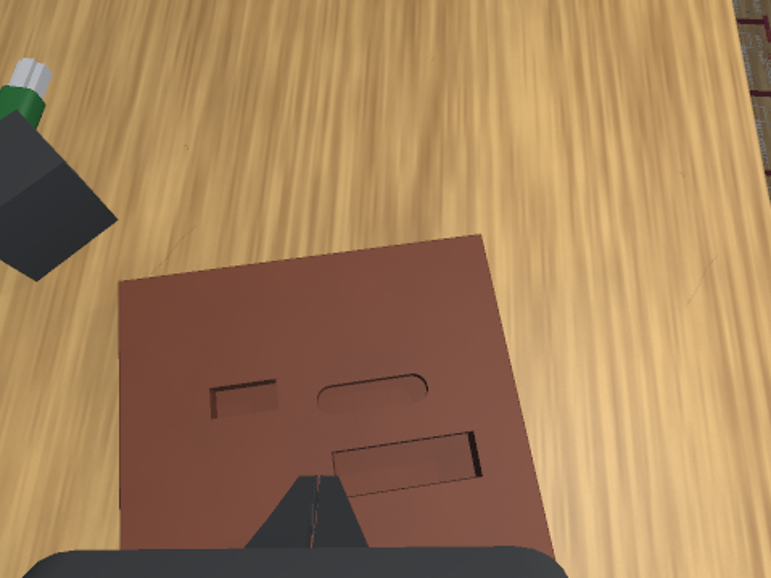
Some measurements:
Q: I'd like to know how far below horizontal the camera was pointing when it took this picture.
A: roughly 71 degrees
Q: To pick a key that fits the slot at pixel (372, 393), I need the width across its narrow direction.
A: roughly 1.0 cm
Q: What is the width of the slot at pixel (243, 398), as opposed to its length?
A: roughly 1.1 cm
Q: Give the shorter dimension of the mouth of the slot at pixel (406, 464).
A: roughly 1.5 cm
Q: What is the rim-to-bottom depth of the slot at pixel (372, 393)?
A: roughly 0.5 cm
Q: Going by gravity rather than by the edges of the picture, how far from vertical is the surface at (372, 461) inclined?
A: roughly 90 degrees
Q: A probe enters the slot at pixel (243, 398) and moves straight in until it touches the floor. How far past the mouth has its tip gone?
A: roughly 0.9 cm
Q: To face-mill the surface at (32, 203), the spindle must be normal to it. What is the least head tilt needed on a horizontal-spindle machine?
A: roughly 0 degrees
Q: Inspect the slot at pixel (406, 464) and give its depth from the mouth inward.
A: roughly 1.2 cm
